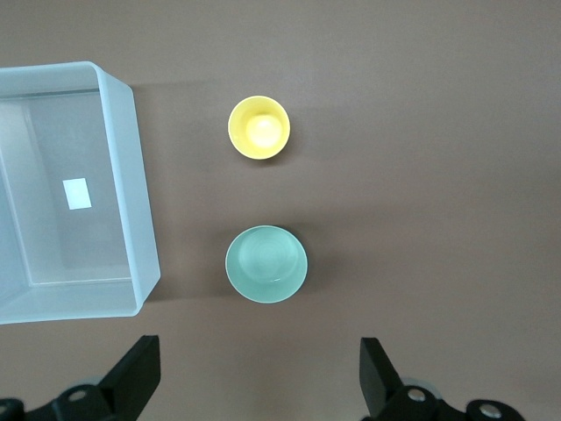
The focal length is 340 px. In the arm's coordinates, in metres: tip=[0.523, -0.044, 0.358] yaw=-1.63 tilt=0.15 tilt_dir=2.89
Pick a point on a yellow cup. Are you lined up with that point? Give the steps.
Yellow cup: pixel (259, 128)
Going straight down, the gripper lands at: (282, 200)
Gap right in the image: about -0.032 m
Gap up in the image: about 0.106 m
Image right, in the arm's axes = (cos(yaw), sin(yaw)) = (cos(-1.63), sin(-1.63)) = (-0.059, -0.998)
Image up, in the arm's axes = (-sin(yaw), cos(yaw)) = (0.998, -0.059)
Move = gap right * image right + gap up * image up = -0.032 * (-0.059, -0.998) + 0.106 * (0.998, -0.059) = (0.108, 0.026) m
Target = tip + move = (0.523, -0.044) + (0.108, 0.026) = (0.631, -0.018) m
Distance to move = sqrt(0.108^2 + 0.026^2) = 0.111 m
Lined up (within 0.02 m)? 0.111 >= 0.02, so no
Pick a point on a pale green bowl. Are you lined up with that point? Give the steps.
Pale green bowl: pixel (266, 263)
Going straight down, the gripper lands at: (282, 200)
Gap right in the image: about -0.027 m
Gap up in the image: about -0.103 m
Image right, in the arm's axes = (cos(yaw), sin(yaw)) = (cos(-1.63), sin(-1.63)) = (-0.059, -0.998)
Image up, in the arm's axes = (-sin(yaw), cos(yaw)) = (0.998, -0.059)
Move = gap right * image right + gap up * image up = -0.027 * (-0.059, -0.998) + (-0.103) * (0.998, -0.059) = (-0.101, 0.033) m
Target = tip + move = (0.523, -0.044) + (-0.101, 0.033) = (0.422, -0.011) m
Distance to move = sqrt((-0.101)^2 + 0.033^2) = 0.106 m
Lined up (within 0.02 m)? 0.106 >= 0.02, so no
